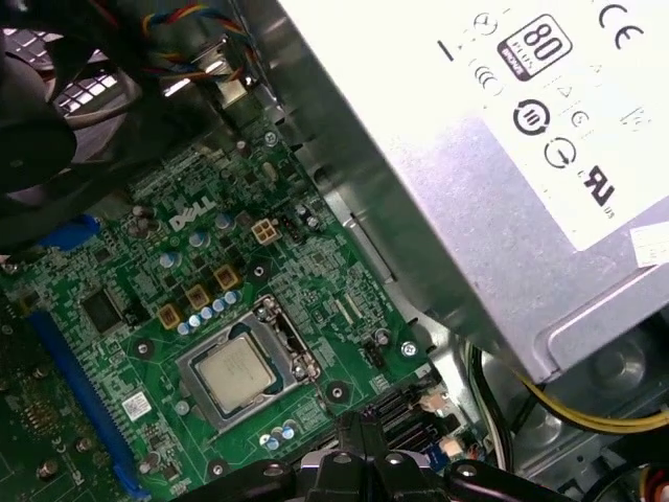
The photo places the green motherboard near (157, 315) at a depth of 22.1 cm.
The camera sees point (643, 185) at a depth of 7.3 cm.
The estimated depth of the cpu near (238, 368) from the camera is 21.1 cm.
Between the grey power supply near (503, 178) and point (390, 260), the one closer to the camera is the grey power supply near (503, 178).
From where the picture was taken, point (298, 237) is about 21.1 cm away.
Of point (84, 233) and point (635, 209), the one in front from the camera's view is point (635, 209).
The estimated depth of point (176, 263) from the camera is 22.1 cm.
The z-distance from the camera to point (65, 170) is 16.5 cm.
